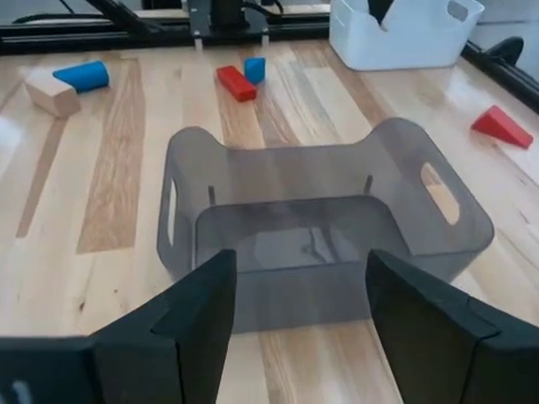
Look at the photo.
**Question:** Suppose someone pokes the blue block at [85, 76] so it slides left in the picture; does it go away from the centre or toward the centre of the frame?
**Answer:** away from the centre

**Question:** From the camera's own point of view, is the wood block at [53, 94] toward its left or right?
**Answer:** left

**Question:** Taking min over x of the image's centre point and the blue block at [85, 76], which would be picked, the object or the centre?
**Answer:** the object

